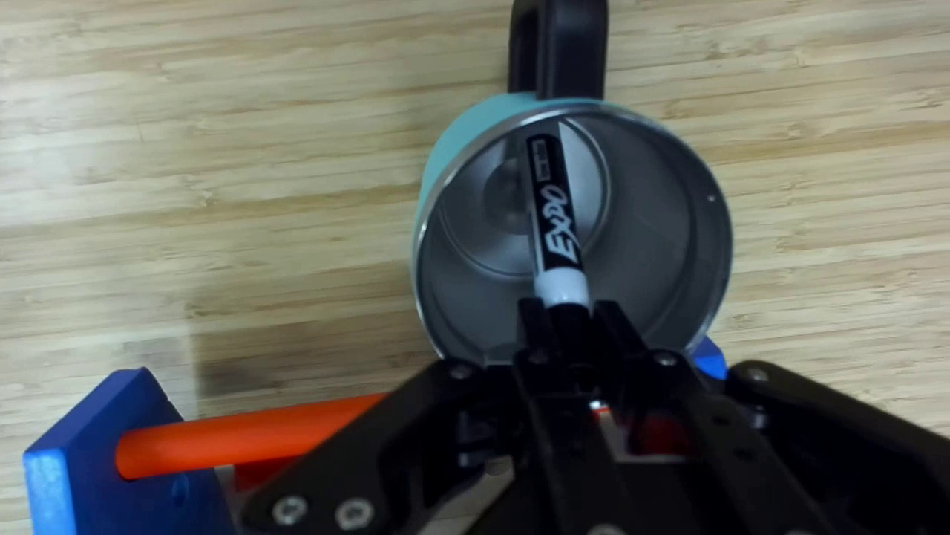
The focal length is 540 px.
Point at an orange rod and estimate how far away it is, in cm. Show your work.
Position in the image: (275, 433)
Opposite edges: (247, 412), (255, 461)
Apparent span = √((255 - 247)² + (461 - 412)²) = 50 px
Real span ≈ 1.9 cm
Distance from the camera = focal length · real span / apparent span = 540 · 1.9 / 50 = 20.5 cm
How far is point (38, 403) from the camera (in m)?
0.284
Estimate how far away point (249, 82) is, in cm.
23.4
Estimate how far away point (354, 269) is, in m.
0.265
